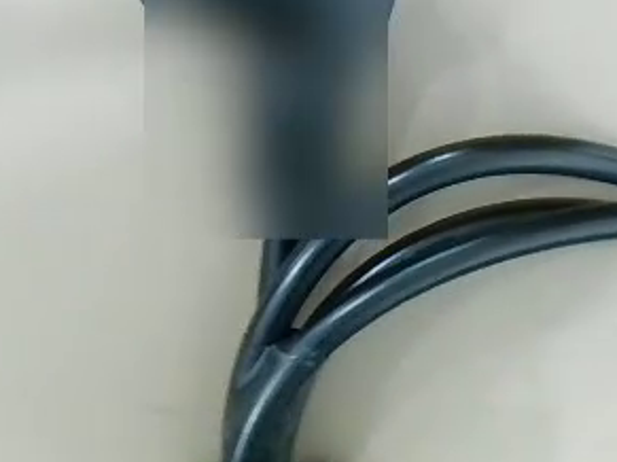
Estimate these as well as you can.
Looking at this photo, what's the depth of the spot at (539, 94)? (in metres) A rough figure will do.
about 0.14 m

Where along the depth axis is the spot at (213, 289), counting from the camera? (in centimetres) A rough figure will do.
about 14 cm

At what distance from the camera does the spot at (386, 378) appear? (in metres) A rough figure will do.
about 0.15 m

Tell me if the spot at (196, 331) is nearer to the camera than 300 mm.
yes

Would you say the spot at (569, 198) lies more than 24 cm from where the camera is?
no

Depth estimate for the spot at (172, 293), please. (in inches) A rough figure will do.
about 5 in

